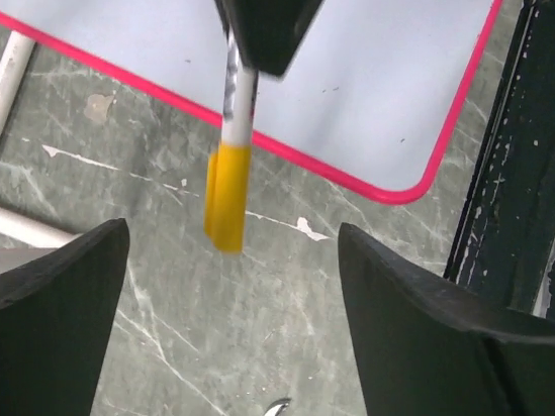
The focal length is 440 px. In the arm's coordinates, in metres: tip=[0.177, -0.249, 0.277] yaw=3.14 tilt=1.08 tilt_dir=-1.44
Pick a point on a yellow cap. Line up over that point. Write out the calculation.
Yellow cap: at (232, 158)
Going straight down, the gripper lands at: (233, 231)
Error right in the image: about 0.003 m
Error up in the image: about 0.023 m
Image right, in the arm's axes = (cos(yaw), sin(yaw)) = (cos(3.14), sin(3.14)) = (-1.000, 0.002)
Image up, in the arm's axes = (-sin(yaw), cos(yaw)) = (-0.002, -1.000)
Move = error right * image right + error up * image up = 0.003 * (-1.000, 0.002) + 0.023 * (-0.002, -1.000) = (-0.003, -0.023) m
Target = tip + move = (0.177, -0.249) + (-0.003, -0.023) = (0.174, -0.272) m
Distance to move = sqrt((-0.003)^2 + (-0.023)^2) = 0.023 m
Already lined up (within 0.02 m)? 0.023 >= 0.02, so no
